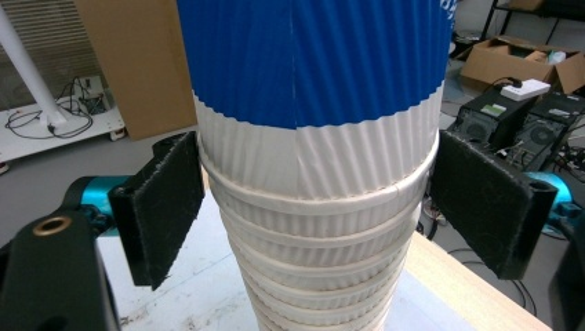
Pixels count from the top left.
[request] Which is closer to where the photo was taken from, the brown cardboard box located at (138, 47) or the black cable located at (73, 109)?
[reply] The brown cardboard box
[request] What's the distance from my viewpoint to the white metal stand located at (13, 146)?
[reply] 61.8 inches
